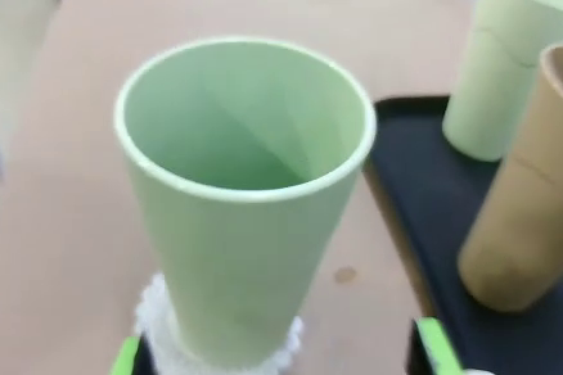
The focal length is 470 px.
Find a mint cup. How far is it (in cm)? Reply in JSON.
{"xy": [244, 134], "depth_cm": 20.7}
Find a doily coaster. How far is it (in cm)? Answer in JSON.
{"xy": [183, 371], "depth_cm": 24.5}
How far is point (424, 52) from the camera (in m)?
0.490
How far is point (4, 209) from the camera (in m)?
0.316
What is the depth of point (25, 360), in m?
0.242
